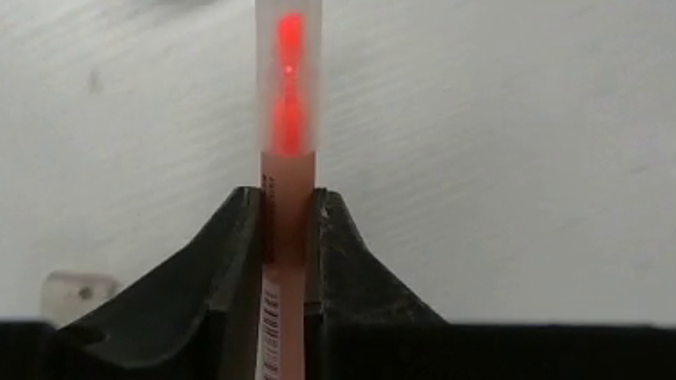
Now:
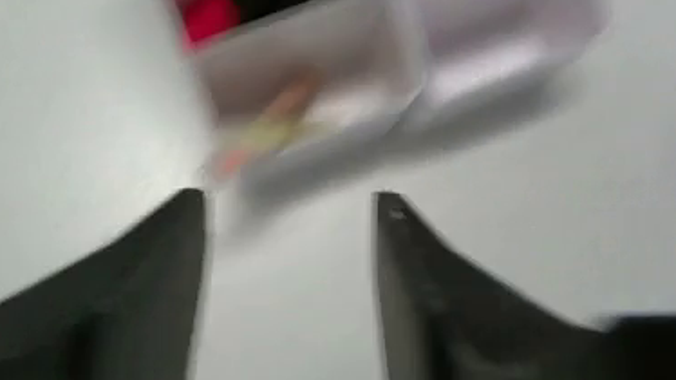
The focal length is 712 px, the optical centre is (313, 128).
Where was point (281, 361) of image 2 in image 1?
hidden
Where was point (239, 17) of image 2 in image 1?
out of view
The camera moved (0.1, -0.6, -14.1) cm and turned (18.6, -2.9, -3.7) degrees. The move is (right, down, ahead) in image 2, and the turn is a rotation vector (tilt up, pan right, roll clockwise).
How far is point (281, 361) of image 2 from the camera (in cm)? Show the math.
In image 1: hidden, so can't triangulate
Depth by eye ~ 35.1 cm
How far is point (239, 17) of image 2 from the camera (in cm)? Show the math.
In image 1: out of view, so can't triangulate
Depth by eye ~ 34.0 cm
